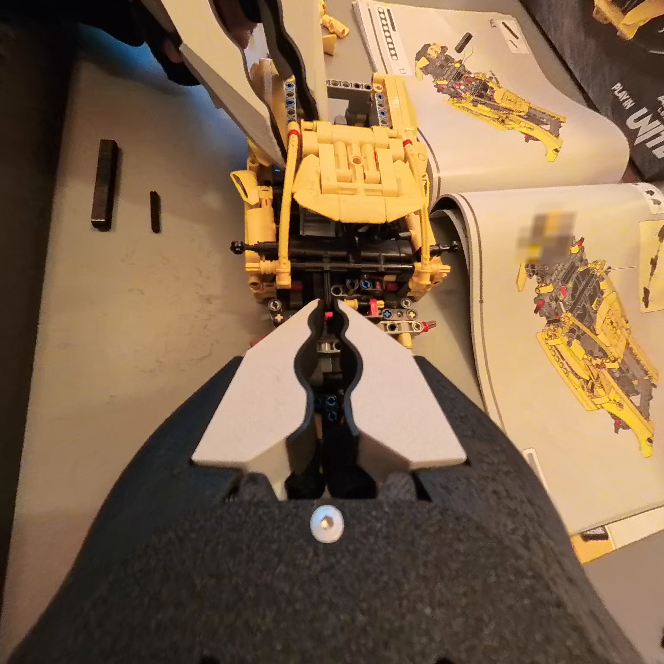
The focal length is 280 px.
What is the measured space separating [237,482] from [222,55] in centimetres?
17.7

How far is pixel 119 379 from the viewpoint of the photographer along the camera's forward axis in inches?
6.36

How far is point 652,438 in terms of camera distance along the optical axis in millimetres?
202

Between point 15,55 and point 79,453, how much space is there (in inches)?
10.50

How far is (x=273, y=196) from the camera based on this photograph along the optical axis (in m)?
0.169

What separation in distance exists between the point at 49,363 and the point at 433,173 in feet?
0.924

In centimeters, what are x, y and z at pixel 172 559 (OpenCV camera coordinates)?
(-2.6, 3.7, 4.5)

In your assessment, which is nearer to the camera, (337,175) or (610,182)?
(337,175)

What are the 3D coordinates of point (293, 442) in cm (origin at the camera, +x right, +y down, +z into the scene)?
(-0.9, 2.7, 6.9)

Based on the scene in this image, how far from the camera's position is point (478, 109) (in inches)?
10.17

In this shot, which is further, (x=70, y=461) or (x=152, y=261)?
(x=152, y=261)

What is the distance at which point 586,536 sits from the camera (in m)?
0.176

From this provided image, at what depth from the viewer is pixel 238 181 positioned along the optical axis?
0.161 meters

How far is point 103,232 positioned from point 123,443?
0.136 meters

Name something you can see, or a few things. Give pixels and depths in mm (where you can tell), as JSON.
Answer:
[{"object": "yellow lego vehicle", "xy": [344, 201], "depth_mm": 139}, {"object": "small red pin", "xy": [328, 316]}]

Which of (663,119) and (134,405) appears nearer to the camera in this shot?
(134,405)

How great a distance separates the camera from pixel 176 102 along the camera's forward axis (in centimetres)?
22.4

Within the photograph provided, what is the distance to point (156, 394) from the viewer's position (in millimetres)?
162
